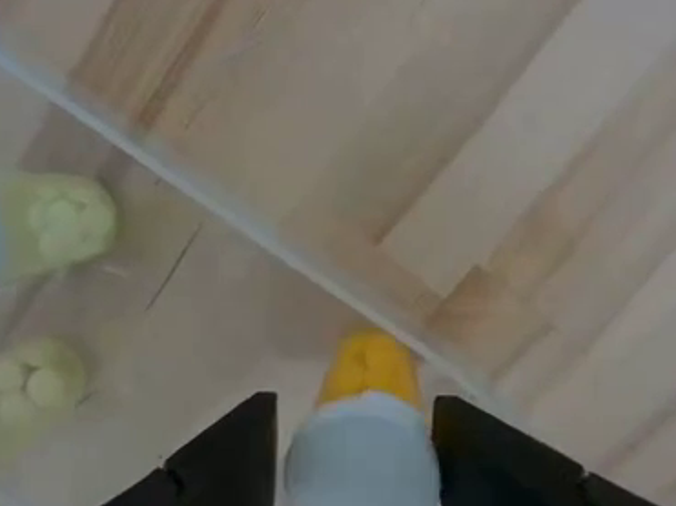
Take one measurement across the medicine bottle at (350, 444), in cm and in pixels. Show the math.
Actual size ~ 2.3 cm
Opposite edges: (286, 458), (429, 429)
Size in the image = sqrt((429 - 286)**2 + (458 - 429)**2) = 146 px
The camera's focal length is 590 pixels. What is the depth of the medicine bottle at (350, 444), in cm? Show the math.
Distance from the camera = focal length * actual size / size in the image = 590 * 2.3 / 146 = 9.3 cm
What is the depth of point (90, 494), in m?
0.172
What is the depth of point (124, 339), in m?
0.158
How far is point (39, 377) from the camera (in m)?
0.150
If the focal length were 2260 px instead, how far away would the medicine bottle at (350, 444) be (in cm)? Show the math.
Distance from the camera = focal length * actual size / size in the image = 2260 * 2.3 / 146 = 35.6 cm
